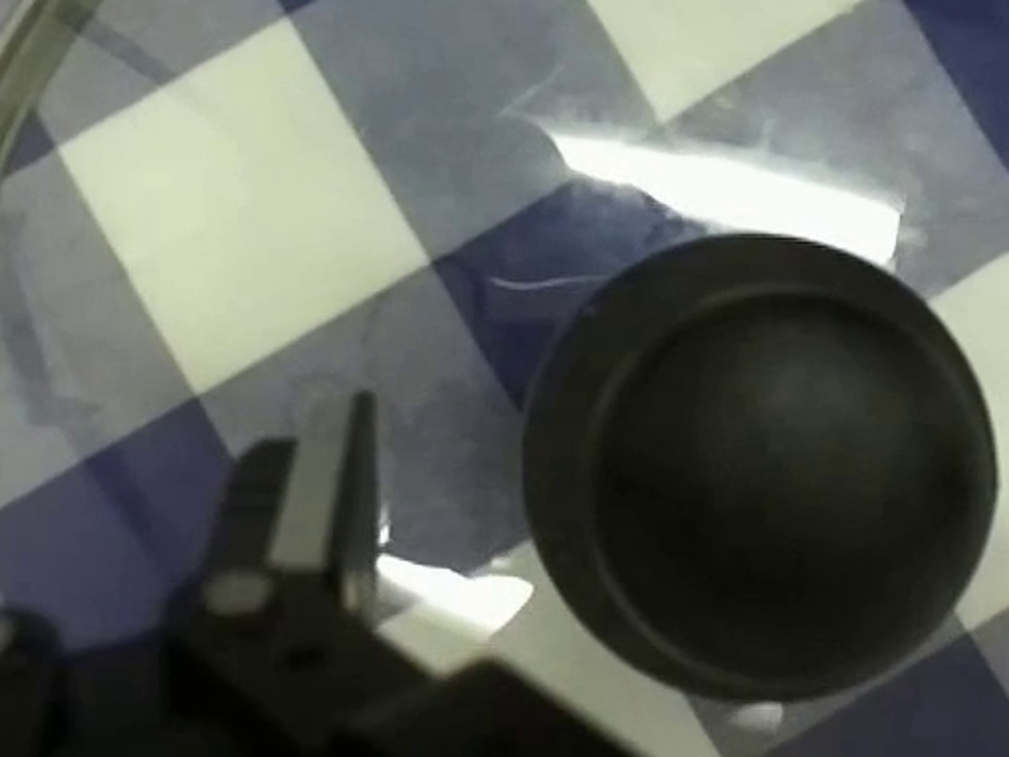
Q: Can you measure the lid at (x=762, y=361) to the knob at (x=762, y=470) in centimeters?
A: 1.2
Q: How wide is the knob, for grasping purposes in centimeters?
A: 5.7
